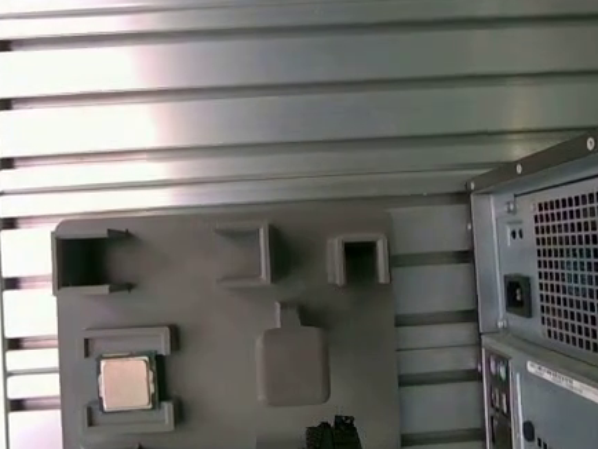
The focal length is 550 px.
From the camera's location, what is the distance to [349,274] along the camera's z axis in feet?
1.16

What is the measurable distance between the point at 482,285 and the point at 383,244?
0.278 feet

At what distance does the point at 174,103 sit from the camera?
369 mm

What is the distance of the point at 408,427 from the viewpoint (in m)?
0.36

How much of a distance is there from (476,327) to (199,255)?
192 millimetres

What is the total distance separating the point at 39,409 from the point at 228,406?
0.13 metres

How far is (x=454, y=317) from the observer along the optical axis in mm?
368

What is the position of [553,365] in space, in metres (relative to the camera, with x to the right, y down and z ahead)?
(0.122, 0.068, 0.259)

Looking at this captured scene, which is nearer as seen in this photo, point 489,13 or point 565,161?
point 565,161

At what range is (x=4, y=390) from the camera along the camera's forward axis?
0.36 metres

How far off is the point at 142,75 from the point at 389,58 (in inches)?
6.62

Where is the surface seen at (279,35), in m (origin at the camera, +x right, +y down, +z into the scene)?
(-0.014, -0.129, 0.374)

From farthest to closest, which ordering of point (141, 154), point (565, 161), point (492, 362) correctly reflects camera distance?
point (141, 154)
point (492, 362)
point (565, 161)

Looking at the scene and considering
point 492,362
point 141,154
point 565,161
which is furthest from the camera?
point 141,154

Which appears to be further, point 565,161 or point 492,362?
point 492,362

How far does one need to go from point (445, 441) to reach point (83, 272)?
26.3 centimetres

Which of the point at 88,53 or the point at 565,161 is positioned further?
the point at 88,53

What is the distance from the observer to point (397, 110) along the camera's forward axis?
373 mm

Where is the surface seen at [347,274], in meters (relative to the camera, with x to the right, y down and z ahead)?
(0.032, 0.033, 0.352)

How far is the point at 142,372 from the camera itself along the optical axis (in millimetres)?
338

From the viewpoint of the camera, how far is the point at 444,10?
0.38 m

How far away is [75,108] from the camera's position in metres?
0.37

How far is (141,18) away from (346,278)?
224 mm
